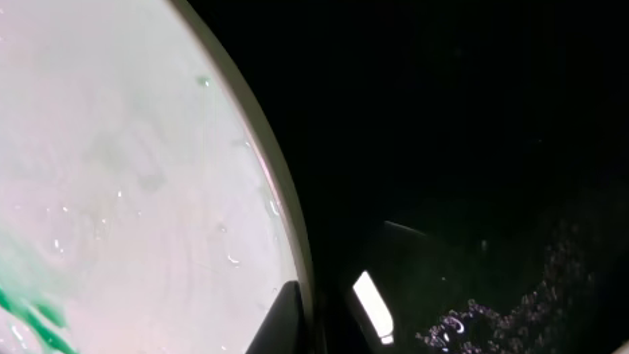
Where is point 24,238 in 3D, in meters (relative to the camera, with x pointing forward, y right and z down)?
(0.123, -0.083, 0.018)

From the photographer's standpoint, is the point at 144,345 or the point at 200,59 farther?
the point at 144,345

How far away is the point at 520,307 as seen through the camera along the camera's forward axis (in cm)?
11.5

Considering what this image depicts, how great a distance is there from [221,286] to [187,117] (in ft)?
0.138

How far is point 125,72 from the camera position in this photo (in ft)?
0.309

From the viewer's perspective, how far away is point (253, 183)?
96mm

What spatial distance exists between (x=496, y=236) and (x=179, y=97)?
83mm

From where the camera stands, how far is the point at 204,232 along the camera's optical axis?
10.3cm

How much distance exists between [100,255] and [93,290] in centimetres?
1.3

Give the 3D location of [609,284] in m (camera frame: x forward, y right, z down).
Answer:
(0.106, 0.070, 0.026)

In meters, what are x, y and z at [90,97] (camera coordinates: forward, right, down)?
(0.100, -0.052, -0.019)

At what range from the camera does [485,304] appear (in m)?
0.118

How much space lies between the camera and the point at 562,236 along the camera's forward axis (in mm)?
106

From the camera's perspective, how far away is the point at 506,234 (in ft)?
0.360

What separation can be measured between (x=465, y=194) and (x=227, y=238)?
5.9cm

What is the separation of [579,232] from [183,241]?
94 millimetres

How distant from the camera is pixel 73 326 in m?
0.131

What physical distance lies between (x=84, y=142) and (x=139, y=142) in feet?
0.056

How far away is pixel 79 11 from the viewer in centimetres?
9.2
